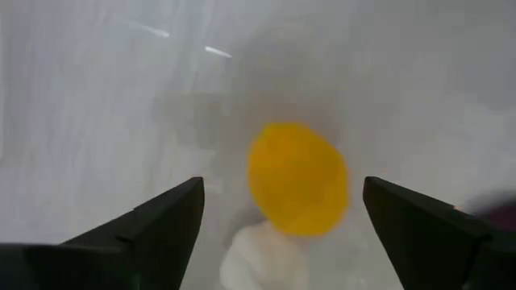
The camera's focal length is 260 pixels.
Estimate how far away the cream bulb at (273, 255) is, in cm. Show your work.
Real size ≈ 5.6 cm
Endpoints: (226, 255), (306, 255)
Size in the image = 306 - 226 = 80 px
Depth = focal length * real size / size in the image = 260 * 5.6 / 80 = 18.2 cm
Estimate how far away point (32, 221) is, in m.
0.166
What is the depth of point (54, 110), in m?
0.147
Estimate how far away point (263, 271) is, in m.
0.184
